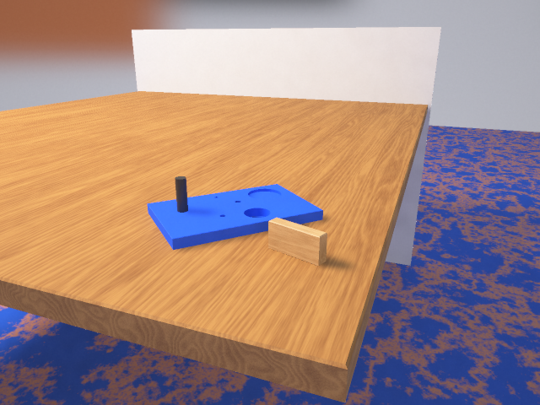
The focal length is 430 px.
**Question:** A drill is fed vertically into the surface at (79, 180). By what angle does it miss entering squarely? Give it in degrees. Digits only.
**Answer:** 0

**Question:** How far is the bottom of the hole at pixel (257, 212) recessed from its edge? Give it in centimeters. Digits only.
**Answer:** 0.9

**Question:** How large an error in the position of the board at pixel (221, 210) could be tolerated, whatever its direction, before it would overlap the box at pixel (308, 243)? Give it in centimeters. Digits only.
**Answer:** 3.3

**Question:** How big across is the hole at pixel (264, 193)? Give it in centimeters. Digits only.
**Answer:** 4.2

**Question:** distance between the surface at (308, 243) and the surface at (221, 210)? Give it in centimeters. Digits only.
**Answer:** 13.4

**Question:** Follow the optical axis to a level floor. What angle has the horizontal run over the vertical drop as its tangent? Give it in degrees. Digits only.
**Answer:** 70

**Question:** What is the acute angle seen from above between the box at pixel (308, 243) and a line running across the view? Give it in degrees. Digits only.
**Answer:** 39

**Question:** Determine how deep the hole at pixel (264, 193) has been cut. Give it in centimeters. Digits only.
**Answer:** 0.4

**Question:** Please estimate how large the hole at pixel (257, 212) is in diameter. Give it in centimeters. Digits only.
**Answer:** 3.0

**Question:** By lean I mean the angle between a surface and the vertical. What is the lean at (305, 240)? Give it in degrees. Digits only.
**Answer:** 0

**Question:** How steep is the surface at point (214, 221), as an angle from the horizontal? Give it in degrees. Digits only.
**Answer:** 0

